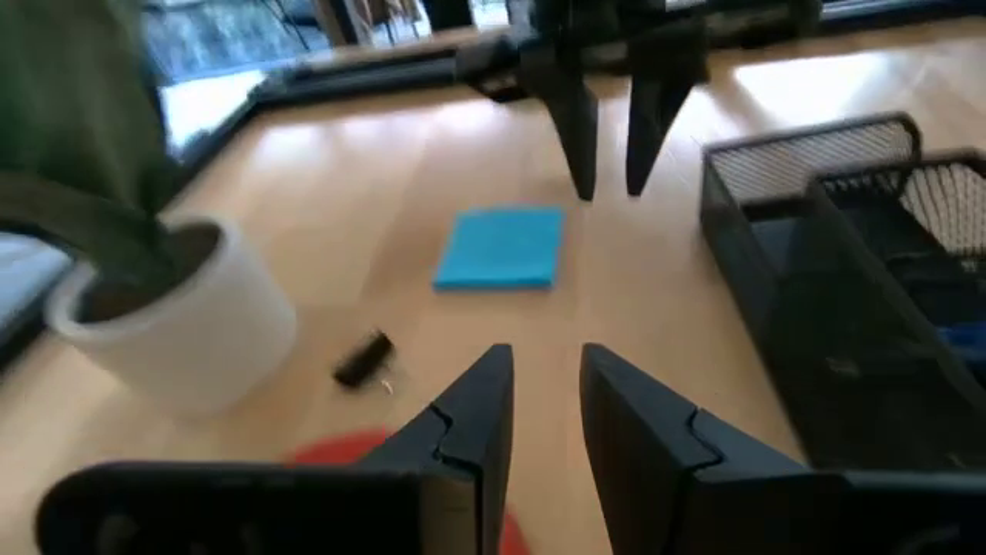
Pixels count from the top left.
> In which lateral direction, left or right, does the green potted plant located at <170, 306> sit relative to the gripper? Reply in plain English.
Relative to the gripper, the green potted plant located at <170, 306> is on the left.
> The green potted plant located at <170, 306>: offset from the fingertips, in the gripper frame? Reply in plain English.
Using the gripper's own axes, the move from the fingertips to the green potted plant located at <170, 306> is 16.5 cm to the left, 3.4 cm down and 11.8 cm forward.
